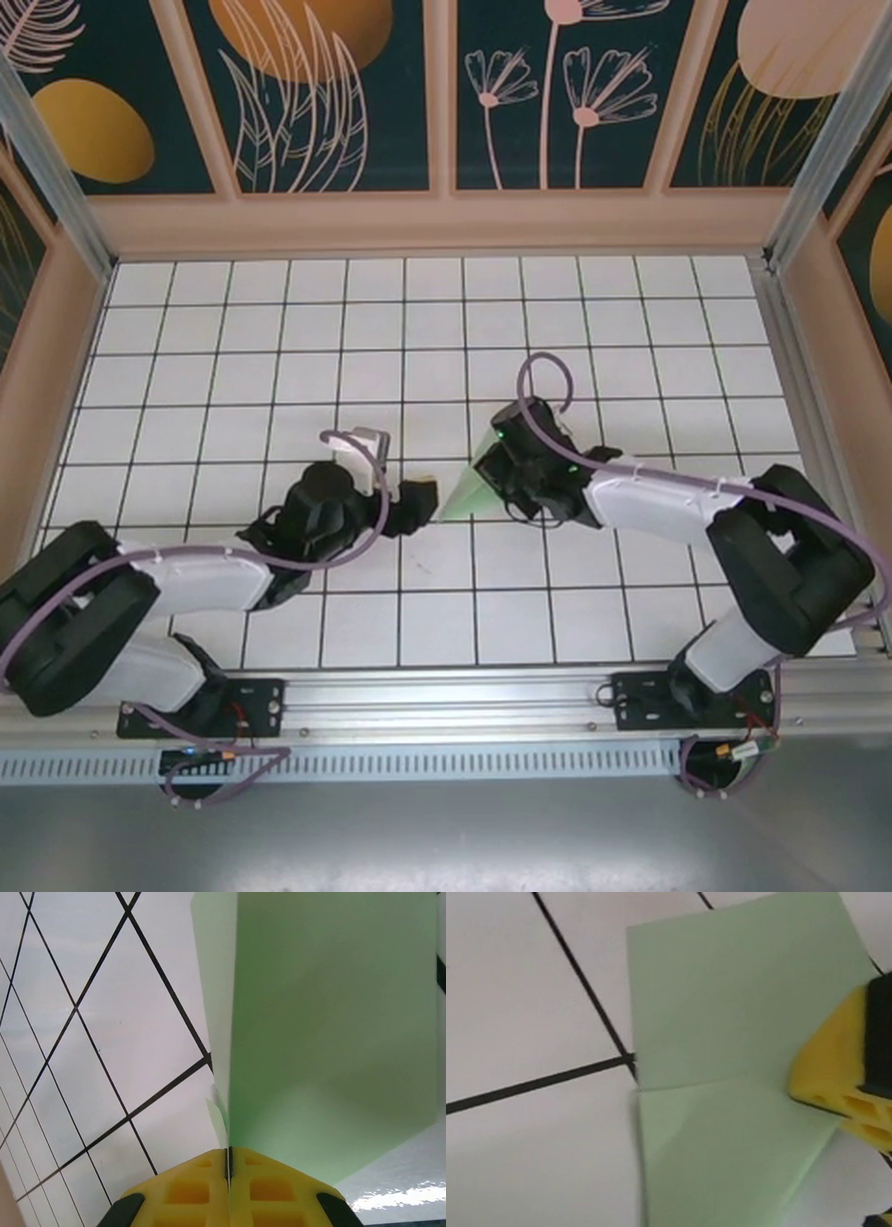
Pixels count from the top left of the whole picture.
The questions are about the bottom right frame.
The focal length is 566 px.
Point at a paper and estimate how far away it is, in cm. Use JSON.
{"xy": [730, 1032], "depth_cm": 25.5}
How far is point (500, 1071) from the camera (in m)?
0.201
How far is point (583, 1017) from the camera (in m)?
0.230
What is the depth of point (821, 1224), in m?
0.217
